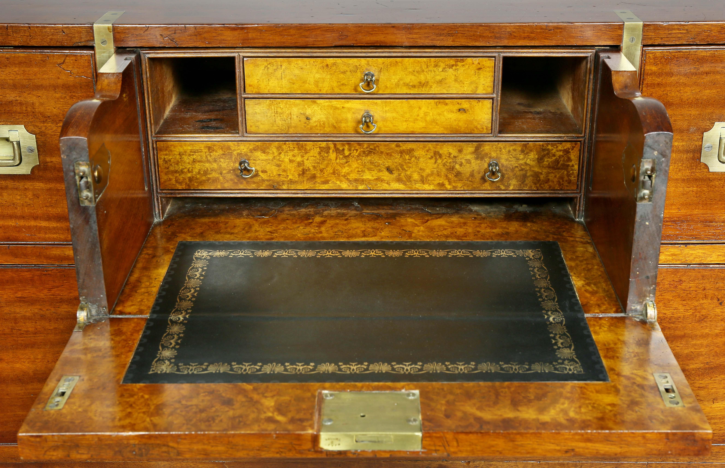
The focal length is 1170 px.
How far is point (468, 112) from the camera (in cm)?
128.6
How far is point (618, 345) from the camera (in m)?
1.085
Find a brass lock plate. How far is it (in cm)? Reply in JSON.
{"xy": [370, 421], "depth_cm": 99.6}
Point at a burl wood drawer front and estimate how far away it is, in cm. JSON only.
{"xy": [365, 164], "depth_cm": 131.6}
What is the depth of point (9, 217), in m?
1.347
